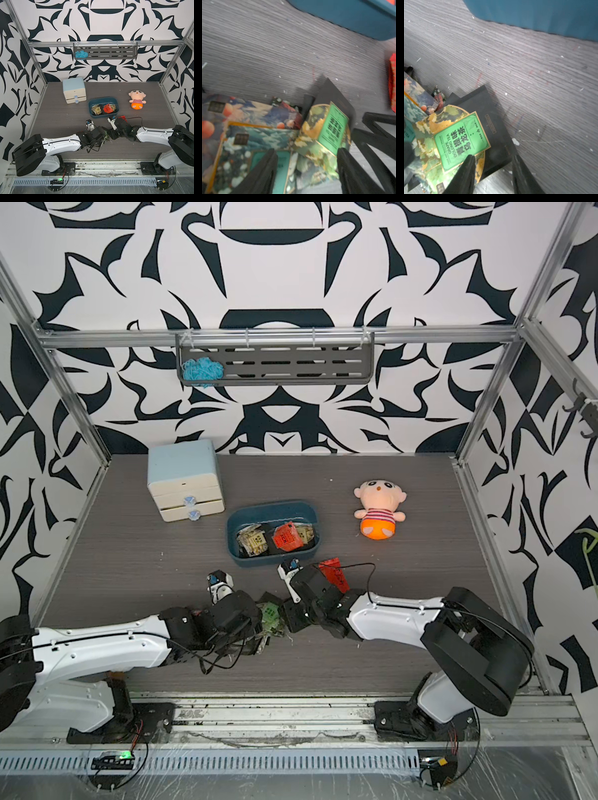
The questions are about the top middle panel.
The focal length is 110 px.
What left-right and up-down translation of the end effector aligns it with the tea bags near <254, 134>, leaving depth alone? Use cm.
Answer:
left 4.2 cm, up 1.9 cm
